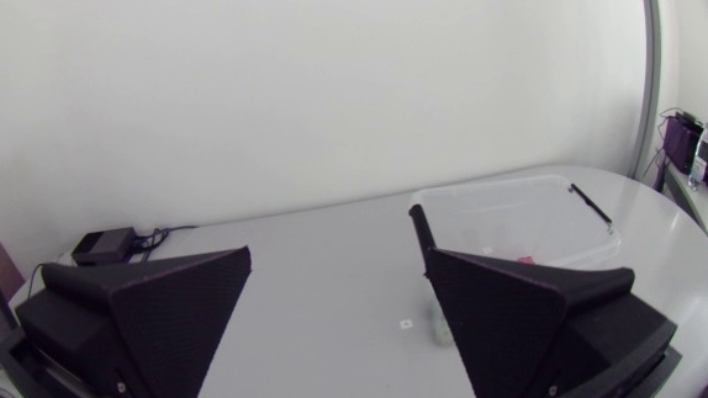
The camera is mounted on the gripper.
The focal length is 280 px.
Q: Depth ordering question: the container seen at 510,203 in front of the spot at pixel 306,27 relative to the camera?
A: yes
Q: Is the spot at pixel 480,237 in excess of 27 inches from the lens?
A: no
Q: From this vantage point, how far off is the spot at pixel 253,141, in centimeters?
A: 59.9 centimeters
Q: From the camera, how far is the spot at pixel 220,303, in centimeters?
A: 7.6 centimeters
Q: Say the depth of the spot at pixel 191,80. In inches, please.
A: 19.6 inches
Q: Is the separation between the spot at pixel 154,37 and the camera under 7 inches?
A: no
